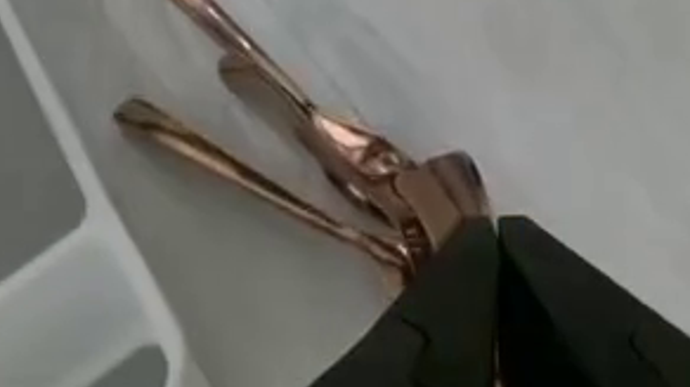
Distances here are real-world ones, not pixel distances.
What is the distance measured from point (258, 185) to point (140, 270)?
0.067m

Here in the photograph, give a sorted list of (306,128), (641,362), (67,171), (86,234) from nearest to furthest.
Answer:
1. (641,362)
2. (86,234)
3. (306,128)
4. (67,171)

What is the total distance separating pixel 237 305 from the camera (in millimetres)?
231

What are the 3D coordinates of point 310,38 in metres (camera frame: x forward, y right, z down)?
(0.282, -0.012, -0.058)

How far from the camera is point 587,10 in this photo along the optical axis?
0.244m

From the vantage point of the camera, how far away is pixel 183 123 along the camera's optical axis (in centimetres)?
28.0

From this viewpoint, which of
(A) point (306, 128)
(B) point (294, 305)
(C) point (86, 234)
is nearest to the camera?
(C) point (86, 234)

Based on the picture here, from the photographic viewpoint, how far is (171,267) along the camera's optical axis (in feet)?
0.809

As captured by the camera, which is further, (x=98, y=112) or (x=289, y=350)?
(x=98, y=112)

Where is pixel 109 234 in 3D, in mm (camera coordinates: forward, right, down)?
(199, -58, 10)

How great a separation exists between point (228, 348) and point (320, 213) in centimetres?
4.6

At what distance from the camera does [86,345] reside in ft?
0.741

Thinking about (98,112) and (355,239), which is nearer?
(355,239)

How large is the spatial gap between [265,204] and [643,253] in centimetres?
11.5

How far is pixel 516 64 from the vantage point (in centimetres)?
24.2

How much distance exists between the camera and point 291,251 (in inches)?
9.24

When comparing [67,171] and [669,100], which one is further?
[67,171]

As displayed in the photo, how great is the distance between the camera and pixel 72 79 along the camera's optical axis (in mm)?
314

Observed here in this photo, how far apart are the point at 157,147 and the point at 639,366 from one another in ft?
0.768

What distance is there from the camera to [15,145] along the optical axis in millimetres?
299

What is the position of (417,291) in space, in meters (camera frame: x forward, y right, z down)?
(0.080, 0.008, 0.010)

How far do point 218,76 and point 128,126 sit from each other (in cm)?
3.7

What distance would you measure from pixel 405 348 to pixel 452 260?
0.85 inches
